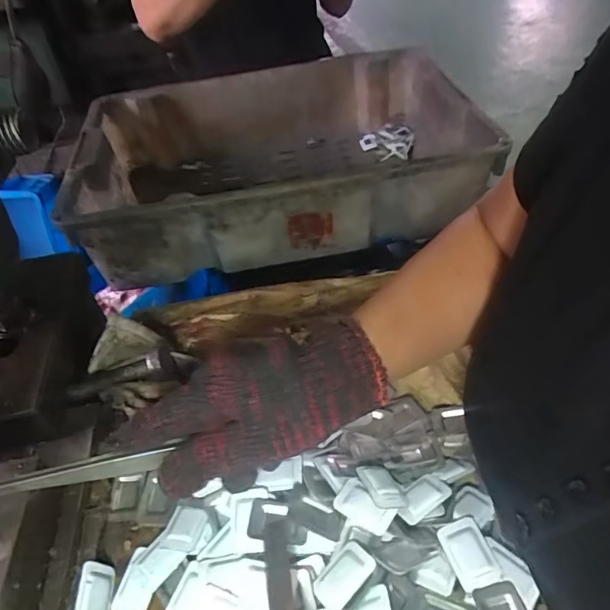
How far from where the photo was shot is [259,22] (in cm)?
87.3

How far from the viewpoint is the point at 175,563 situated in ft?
1.048

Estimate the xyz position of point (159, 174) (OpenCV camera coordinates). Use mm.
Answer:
(-264, -237, 865)

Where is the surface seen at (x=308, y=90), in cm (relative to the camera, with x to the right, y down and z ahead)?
(0.6, -39.2, 86.7)

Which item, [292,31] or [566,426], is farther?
[292,31]

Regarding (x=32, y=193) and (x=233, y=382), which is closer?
(x=233, y=382)

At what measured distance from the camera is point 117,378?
16.12 inches

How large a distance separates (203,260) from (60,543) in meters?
0.424

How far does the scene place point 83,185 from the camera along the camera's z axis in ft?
2.121

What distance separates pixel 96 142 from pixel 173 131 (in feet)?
0.586

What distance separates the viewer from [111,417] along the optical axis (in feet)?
1.301

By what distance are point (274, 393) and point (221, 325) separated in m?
0.207

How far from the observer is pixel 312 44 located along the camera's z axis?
3.496 ft

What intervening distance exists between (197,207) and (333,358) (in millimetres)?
338

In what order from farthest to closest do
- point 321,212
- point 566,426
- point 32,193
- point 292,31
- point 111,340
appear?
point 32,193
point 292,31
point 321,212
point 111,340
point 566,426

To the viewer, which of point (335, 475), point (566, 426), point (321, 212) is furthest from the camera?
point (321, 212)

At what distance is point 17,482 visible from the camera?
28.4cm

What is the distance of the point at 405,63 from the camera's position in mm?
881

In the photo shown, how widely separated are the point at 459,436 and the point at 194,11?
0.847m

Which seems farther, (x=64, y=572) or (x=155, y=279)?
(x=155, y=279)

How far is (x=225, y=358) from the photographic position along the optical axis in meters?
0.284

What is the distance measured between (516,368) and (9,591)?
1.024 ft

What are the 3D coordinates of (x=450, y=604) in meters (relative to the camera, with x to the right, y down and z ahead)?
(0.088, 0.180, 0.287)
